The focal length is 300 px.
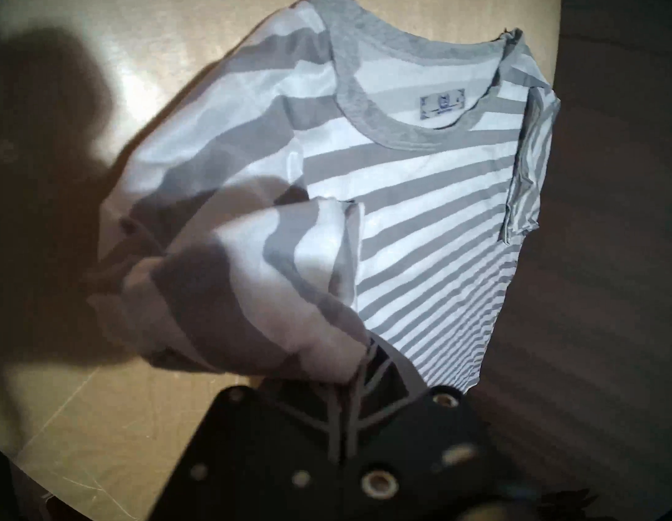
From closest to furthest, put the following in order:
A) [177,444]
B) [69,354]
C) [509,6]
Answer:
[69,354], [177,444], [509,6]

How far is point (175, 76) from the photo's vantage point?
9.5 cm

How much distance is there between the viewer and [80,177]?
8.9 centimetres

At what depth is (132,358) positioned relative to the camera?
127mm

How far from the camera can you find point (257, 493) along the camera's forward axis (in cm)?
5.1

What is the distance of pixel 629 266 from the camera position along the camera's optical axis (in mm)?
719

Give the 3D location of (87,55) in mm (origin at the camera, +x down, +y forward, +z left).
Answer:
(-64, 75, 79)

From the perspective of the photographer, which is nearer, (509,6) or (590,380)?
(509,6)

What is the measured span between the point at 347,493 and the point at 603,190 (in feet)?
3.40

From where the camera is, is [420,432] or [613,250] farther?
[613,250]

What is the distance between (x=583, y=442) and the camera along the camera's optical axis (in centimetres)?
99.1

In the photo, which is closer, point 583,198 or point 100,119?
point 100,119

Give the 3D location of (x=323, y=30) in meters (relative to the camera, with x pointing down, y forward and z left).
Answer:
(-0.095, 0.112, 0.006)

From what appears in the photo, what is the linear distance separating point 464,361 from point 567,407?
3.016ft

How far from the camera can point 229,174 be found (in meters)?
0.11

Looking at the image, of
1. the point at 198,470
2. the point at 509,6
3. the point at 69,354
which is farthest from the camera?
the point at 509,6

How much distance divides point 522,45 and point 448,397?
11.59 inches

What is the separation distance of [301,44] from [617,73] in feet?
3.12

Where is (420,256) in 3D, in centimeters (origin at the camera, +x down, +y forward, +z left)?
(-0.3, 25.7, -7.3)

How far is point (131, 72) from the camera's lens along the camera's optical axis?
8.6 centimetres

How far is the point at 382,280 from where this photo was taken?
23.2cm

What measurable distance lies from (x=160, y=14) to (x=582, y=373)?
135.7 centimetres

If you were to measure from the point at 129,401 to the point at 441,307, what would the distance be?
0.30 m
